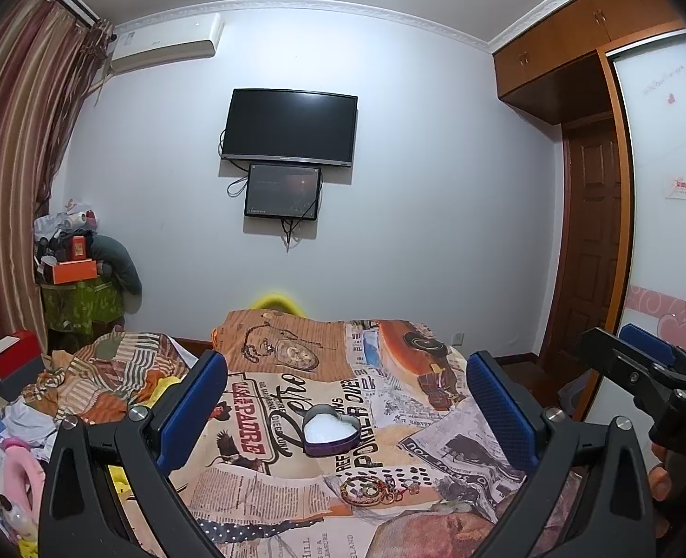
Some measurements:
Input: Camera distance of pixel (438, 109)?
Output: It's roughly 1.54 m from the lens.
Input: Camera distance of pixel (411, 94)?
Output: It's roughly 1.50 m from the lens.
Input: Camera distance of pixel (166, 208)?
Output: It's roughly 1.41 m from the lens.
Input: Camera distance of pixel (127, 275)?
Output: It's roughly 1.32 m from the lens.
